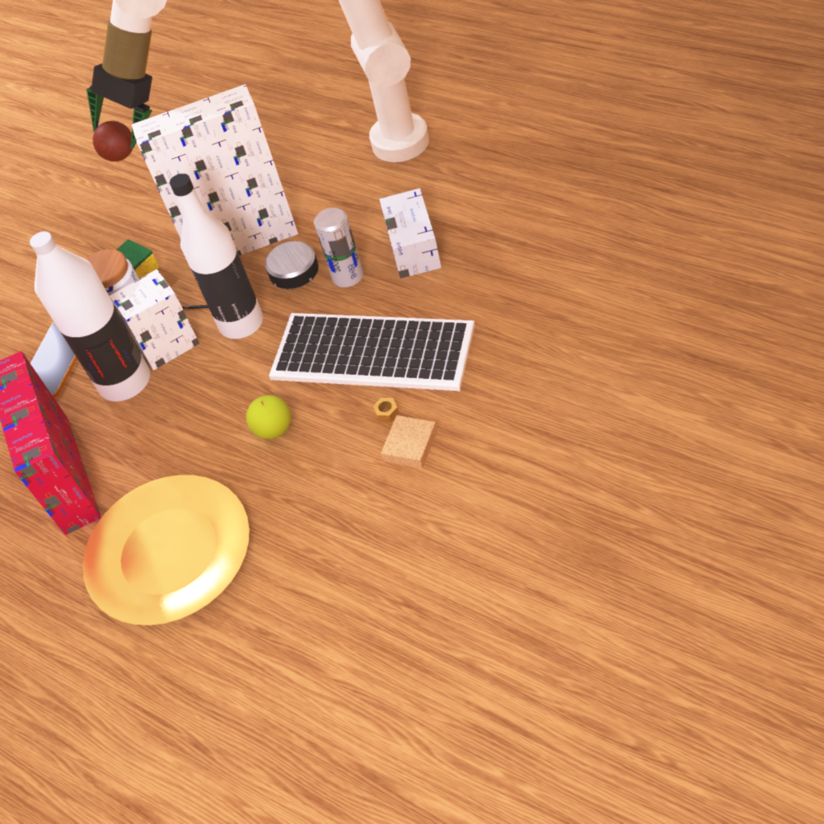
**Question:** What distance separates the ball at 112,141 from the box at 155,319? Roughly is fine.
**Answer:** 1 foot

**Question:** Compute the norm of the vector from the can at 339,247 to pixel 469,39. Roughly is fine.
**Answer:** 2 feet

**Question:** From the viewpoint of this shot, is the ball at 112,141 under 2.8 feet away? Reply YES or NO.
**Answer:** NO

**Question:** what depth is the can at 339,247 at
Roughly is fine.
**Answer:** 6 feet

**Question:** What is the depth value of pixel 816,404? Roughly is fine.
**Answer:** 5 feet

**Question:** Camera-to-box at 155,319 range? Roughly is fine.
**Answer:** 6 feet

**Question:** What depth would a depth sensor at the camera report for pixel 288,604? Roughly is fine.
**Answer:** 5 feet

